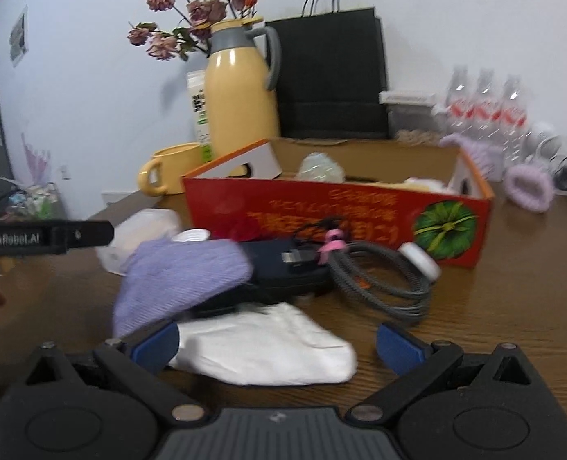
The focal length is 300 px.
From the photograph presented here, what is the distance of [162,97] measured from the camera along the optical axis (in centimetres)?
89.5

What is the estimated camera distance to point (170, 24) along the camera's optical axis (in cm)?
75.8

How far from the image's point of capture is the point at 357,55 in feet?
1.692

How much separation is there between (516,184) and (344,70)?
0.386 meters

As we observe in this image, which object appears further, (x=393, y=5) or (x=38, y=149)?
(x=38, y=149)

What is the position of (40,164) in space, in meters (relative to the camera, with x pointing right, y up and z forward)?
(-1.573, 0.460, 1.486)

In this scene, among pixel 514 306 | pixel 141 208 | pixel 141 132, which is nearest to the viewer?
pixel 514 306

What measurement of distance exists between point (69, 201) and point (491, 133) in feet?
6.387

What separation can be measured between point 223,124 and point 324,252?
409mm

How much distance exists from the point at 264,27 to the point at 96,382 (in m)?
0.569

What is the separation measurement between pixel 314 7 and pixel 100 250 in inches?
27.31

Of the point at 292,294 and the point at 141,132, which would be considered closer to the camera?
the point at 292,294

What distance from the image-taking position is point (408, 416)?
5.0 centimetres

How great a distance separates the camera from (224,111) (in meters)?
0.529

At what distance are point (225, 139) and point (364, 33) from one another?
346mm

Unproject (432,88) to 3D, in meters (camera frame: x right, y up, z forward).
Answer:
(0.332, 0.325, 0.573)

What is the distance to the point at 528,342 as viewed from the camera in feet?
0.525

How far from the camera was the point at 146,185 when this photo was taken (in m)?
0.483

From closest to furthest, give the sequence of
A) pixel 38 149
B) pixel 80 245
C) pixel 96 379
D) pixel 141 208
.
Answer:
pixel 96 379, pixel 80 245, pixel 141 208, pixel 38 149

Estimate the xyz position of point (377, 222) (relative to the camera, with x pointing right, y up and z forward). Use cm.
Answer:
(8.6, 0.7, 26.9)

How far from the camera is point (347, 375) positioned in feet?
0.522

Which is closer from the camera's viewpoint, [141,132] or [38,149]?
[141,132]

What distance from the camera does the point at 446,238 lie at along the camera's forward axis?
0.807ft
